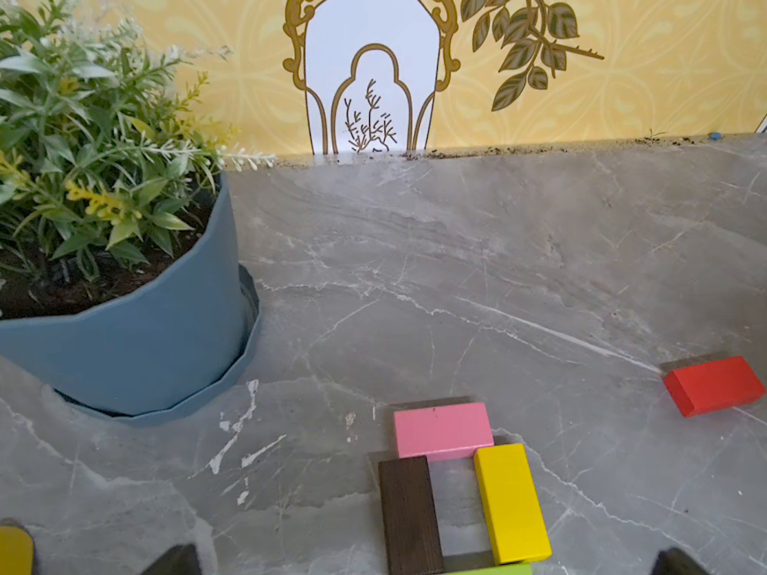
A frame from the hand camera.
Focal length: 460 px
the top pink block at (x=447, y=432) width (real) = 3.0 cm.
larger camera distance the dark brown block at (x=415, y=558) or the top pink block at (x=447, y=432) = The top pink block.
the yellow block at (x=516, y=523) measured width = 3.1 cm.
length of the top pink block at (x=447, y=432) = 5.9 cm.
